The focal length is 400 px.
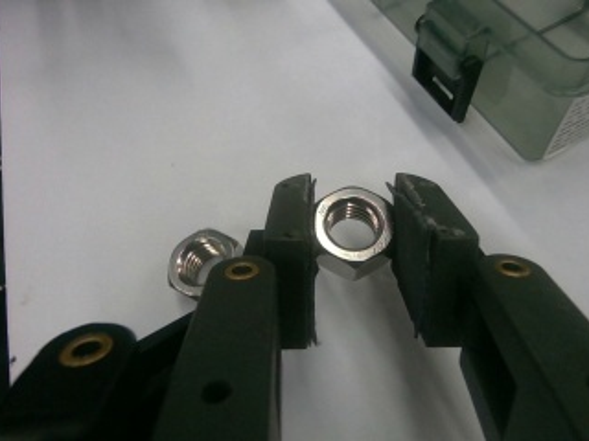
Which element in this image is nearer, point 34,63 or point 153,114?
point 153,114

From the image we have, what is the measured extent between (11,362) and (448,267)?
13.5 cm

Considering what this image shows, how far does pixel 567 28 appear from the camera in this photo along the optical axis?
0.141 metres

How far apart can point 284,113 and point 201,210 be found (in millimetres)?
49

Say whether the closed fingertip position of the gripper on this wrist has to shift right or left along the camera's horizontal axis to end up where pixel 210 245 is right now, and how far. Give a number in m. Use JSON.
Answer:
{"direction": "left", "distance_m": 0.042}

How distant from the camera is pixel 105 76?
193mm

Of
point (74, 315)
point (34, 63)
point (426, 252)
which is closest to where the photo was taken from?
point (426, 252)

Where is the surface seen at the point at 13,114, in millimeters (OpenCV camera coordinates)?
(-130, -49, 196)

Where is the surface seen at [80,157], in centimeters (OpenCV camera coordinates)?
(-8.7, -2.6, 17.0)

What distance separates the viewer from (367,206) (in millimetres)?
99

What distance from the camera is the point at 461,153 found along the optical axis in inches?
5.03

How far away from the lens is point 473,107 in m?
0.131

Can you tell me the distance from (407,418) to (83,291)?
10.8cm

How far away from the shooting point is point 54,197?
0.162 meters

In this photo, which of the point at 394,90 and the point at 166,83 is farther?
the point at 166,83

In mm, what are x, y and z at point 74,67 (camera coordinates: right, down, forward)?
(-107, -75, 202)

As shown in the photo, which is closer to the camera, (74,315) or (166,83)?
(74,315)

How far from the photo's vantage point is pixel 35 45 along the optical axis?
0.221 metres

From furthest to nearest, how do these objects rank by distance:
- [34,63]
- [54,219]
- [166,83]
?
1. [34,63]
2. [166,83]
3. [54,219]

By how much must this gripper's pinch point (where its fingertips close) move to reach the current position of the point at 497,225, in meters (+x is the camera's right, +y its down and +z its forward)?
(0.042, -0.005, 0.002)

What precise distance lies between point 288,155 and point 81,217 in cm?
8.0

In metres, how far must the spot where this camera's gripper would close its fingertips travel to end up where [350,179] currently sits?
0.030

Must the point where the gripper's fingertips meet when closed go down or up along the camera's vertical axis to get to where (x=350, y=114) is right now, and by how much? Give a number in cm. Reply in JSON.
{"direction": "up", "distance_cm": 4.5}

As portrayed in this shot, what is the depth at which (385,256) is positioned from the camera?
3.70 inches

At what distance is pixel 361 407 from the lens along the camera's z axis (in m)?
0.100

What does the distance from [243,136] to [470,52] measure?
0.273 feet

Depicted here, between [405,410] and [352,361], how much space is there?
0.018m
